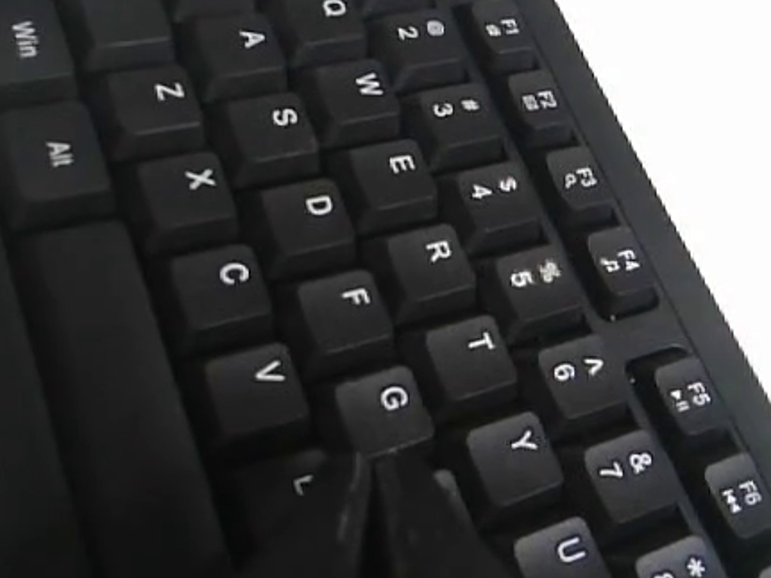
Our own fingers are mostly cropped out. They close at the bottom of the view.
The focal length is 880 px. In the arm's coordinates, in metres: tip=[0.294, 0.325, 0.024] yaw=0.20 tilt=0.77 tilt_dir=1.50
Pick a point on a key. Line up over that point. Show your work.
Key: pixel (49, 170)
Where the gripper would land: (342, 574)
Offset right in the image ≈ -0.050 m
Offset up in the image ≈ 0.063 m
Image right, in the arm's axes = (cos(yaw), sin(yaw)) = (cos(0.20), sin(0.20)) = (0.980, 0.199)
Image up, in the arm's axes = (-sin(yaw), cos(yaw)) = (-0.199, 0.980)
Move = offset right × image right + offset up × image up = -0.050 × (0.980, 0.199) + 0.063 × (-0.199, 0.980) = (-0.062, 0.052) m
Goal = tip + move = (0.294, 0.325) + (-0.062, 0.052) = (0.232, 0.377) m
Length of the move = √((-0.062)² + 0.052²) = 0.081 m
Lined up to begin with (within 0.02 m)? 0.081 ≥ 0.02, so no
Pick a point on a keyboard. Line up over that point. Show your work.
Keyboard: pixel (240, 203)
Where the gripper would land: (342, 574)
Offset right in the image ≈ -0.018 m
Offset up in the image ≈ 0.063 m
Image right, in the arm's axes = (cos(yaw), sin(yaw)) = (cos(0.20), sin(0.20)) = (0.980, 0.199)
Image up, in the arm's axes = (-sin(yaw), cos(yaw)) = (-0.199, 0.980)
Move = offset right × image right + offset up × image up = -0.018 × (0.980, 0.199) + 0.063 × (-0.199, 0.980) = (-0.030, 0.058) m
Goal = tip + move = (0.294, 0.325) + (-0.030, 0.058) = (0.264, 0.383) m
Length of the move = √((-0.030)² + 0.058²) = 0.065 m
Lined up to begin with (within 0.02 m)? 0.065 ≥ 0.02, so no
